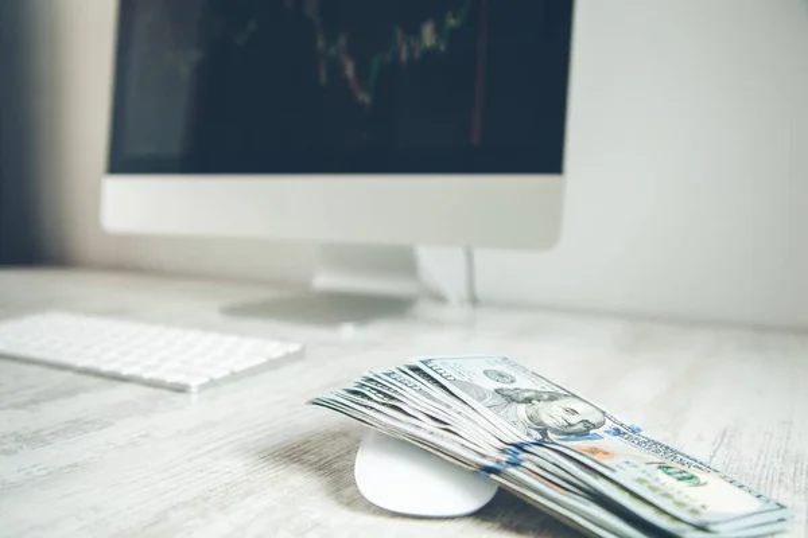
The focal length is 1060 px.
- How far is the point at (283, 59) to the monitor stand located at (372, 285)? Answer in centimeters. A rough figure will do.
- The distance is about 22 centimetres.
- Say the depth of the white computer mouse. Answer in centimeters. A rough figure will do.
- Approximately 44 centimetres.
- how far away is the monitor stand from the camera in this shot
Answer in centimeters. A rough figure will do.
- 97 centimetres.
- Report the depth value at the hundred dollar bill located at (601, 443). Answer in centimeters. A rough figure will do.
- It's about 46 centimetres away.
